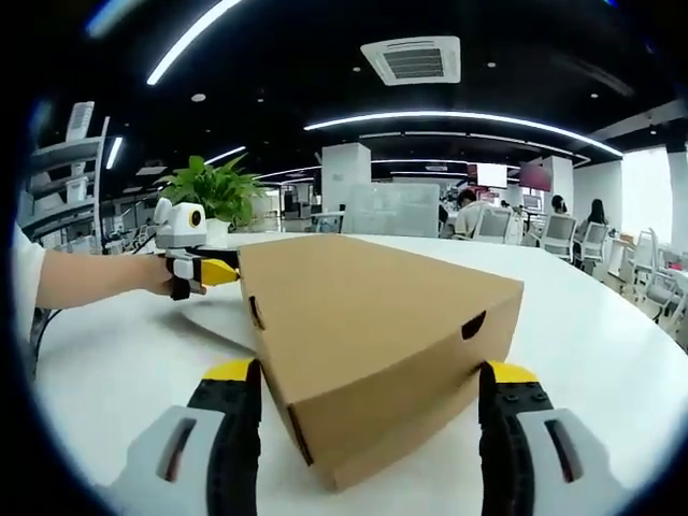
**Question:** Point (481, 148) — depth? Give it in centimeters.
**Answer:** 467.5cm.

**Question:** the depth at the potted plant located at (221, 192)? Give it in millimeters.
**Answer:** 570mm.

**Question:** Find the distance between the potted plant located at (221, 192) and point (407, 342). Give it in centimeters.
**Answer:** 70.2cm.

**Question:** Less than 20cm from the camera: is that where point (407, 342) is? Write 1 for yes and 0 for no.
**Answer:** 1

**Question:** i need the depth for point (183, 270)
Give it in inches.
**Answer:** 7.8in.

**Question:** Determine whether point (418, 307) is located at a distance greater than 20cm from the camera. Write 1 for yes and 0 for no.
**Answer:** 0

